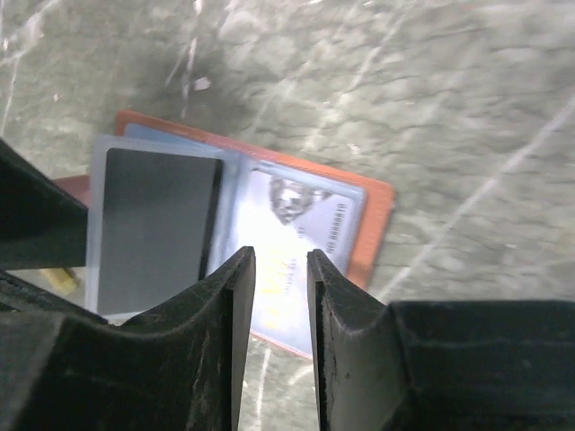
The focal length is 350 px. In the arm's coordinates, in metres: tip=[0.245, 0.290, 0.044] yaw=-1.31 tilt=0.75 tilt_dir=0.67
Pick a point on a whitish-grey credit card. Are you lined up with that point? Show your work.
Whitish-grey credit card: at (286, 217)
Going straight down, the gripper lands at: (306, 237)
Error right in the picture ≈ -0.011 m
Error up in the picture ≈ 0.009 m
Picture right, in the arm's axes = (cos(yaw), sin(yaw)) = (cos(-1.31), sin(-1.31)) = (0.258, -0.966)
Picture up, in the arm's axes = (-sin(yaw), cos(yaw)) = (0.966, 0.258)
Move = error right · picture right + error up · picture up = -0.011 · (0.258, -0.966) + 0.009 · (0.966, 0.258) = (0.006, 0.013) m
New position = tip + move = (0.245, 0.290) + (0.006, 0.013) = (0.251, 0.303) m
Distance to move = √(0.006² + 0.013²) = 0.014 m
Lined up (within 0.02 m)? 0.014 < 0.02, so yes
